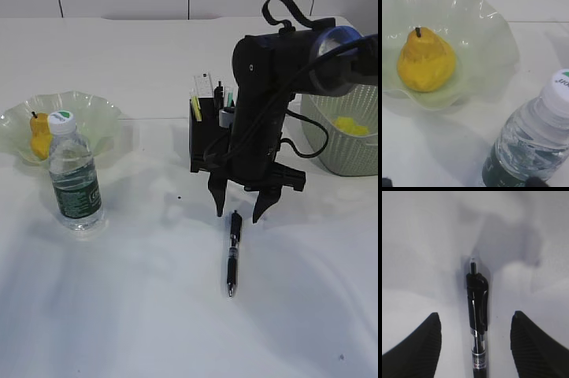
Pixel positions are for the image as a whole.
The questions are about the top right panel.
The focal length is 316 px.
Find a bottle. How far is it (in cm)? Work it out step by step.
Location: (535, 142)
Opposite edges: (511, 114), (564, 161)
Span in the image = sqrt((564 - 511)^2 + (161 - 114)^2) = 71 px
Physical span: about 5.6 cm
Distance from the camera = focal length * physical span / span in the image = 316 * 5.6 / 71 = 24.9 cm
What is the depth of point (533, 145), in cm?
24.4
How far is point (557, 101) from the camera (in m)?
0.212
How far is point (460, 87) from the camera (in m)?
0.423
